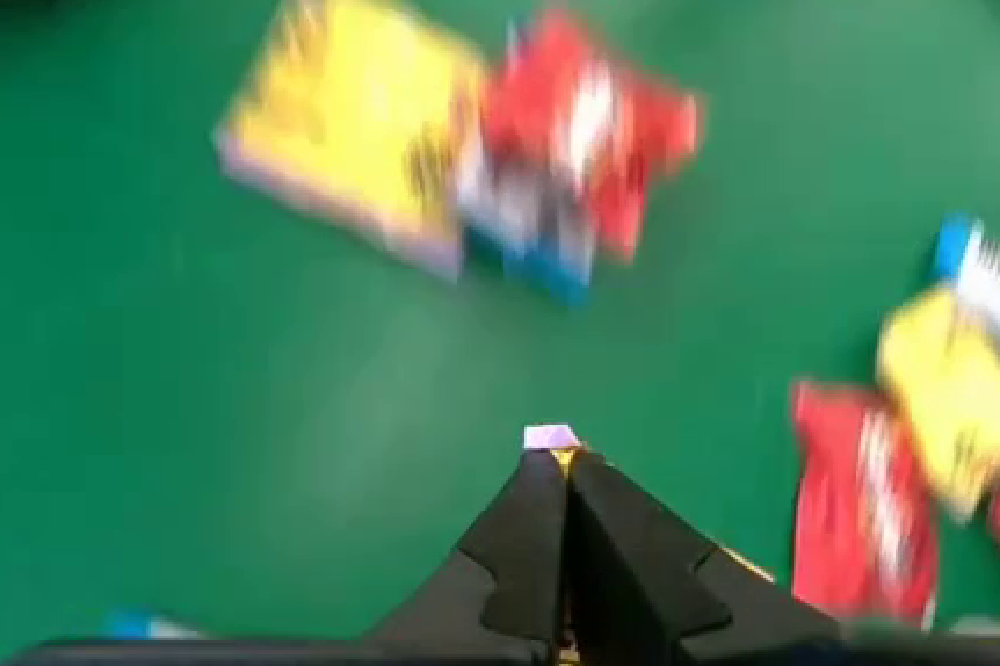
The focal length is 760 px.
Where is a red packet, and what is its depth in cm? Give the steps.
Position in the image: (861, 530)
Endpoints: (863, 390), (866, 612)
Size in pixels = √((866 - 863)² + (612 - 390)²) = 222 px
True size ≈ 8.7 cm
Depth = focal length · true size / size in pixels = 760 · 8.7 / 222 = 29.8 cm
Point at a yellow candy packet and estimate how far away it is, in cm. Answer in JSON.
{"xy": [945, 374], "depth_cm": 31.5}
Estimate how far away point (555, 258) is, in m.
0.263
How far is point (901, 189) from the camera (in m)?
0.345
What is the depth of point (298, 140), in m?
0.242
